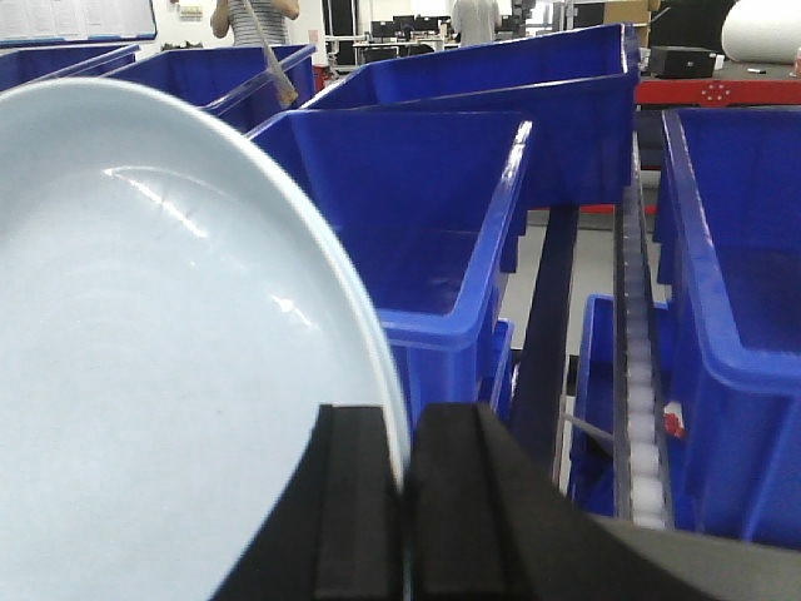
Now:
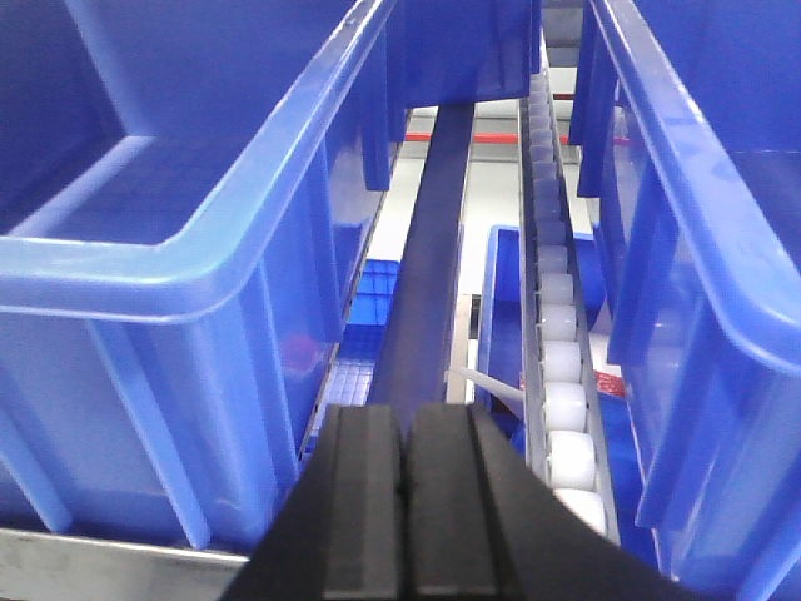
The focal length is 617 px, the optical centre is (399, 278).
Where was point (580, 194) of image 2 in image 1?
[659, 281]
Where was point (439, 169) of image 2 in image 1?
[553, 258]
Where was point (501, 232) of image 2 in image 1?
[597, 301]
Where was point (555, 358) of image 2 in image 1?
[635, 396]
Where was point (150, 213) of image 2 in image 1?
hidden
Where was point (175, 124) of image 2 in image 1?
[360, 218]
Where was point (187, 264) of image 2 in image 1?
[457, 325]
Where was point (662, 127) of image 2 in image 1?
[692, 261]
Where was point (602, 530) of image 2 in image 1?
[661, 500]
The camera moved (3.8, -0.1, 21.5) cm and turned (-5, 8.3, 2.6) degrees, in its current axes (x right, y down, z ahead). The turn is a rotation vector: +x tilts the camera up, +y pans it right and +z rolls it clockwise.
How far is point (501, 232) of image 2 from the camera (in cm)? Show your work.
In image 1: (597, 301)
Lens distortion: small
Corrected for the turn = (597, 301) rotated by (5, -8.3, -2.6) degrees = (502, 240)
Shift in y = 240 − 232 = 8 px, too small to triangulate
Estimated depth ≈ 112.1 cm
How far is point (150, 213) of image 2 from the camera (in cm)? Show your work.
In image 1: hidden, so can't triangulate
Estimated depth ≈ 52.8 cm
